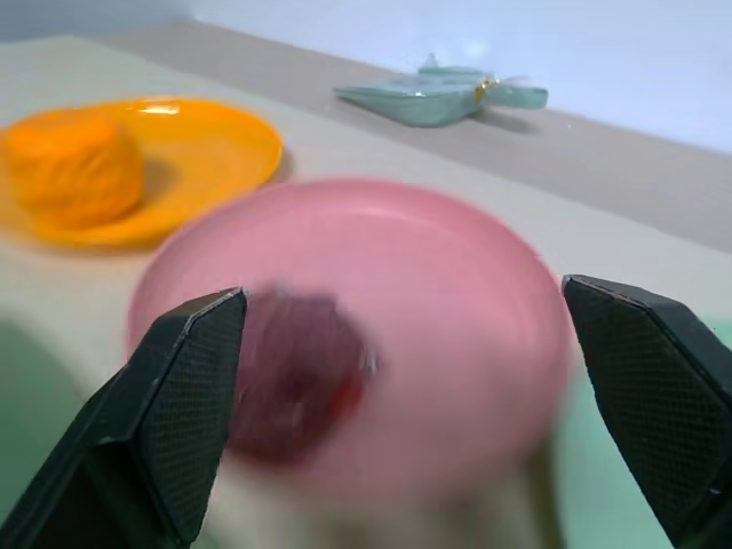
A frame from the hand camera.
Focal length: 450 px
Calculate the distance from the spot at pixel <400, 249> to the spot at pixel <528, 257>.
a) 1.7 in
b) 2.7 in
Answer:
b
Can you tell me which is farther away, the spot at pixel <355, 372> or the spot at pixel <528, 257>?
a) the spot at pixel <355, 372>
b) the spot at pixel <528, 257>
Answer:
b
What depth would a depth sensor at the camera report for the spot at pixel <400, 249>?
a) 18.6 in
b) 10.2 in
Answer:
b
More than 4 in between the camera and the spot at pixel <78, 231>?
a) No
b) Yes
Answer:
b
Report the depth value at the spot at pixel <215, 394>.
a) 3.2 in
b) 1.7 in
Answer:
a
